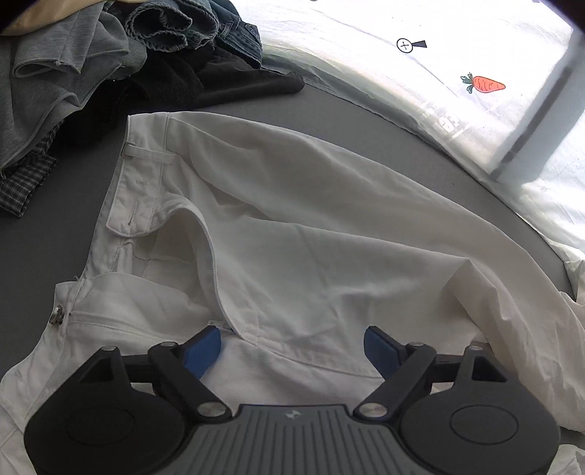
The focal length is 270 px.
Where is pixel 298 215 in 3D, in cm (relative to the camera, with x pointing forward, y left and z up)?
(18.7, -0.5, 3.4)

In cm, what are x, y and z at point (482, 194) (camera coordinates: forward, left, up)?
(35.3, -30.8, 11.4)

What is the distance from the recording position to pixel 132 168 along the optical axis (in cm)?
17.7

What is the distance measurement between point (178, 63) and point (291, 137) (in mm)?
267

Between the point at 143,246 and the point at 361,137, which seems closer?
the point at 143,246

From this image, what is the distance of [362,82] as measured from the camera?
0.404 meters

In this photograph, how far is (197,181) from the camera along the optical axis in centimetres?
18.7

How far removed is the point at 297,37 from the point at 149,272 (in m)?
0.516

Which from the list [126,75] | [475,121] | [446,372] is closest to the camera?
[446,372]

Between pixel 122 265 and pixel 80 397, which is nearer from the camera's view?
pixel 80 397

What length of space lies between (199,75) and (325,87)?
226 millimetres

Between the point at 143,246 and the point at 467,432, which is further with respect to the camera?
the point at 143,246

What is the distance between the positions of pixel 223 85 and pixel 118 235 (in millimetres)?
301

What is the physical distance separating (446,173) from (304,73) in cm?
31.5

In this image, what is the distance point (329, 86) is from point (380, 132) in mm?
146

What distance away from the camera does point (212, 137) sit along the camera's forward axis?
7.03 inches

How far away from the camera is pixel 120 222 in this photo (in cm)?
17.5

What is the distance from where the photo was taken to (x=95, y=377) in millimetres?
72

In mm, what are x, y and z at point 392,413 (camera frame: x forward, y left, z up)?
(58, -25, -37)

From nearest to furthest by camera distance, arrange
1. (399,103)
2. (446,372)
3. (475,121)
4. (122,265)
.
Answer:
(446,372)
(122,265)
(475,121)
(399,103)

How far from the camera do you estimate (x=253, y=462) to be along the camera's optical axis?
0.044 metres

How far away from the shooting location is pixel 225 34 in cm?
33.7

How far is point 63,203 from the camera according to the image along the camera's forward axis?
0.208 metres
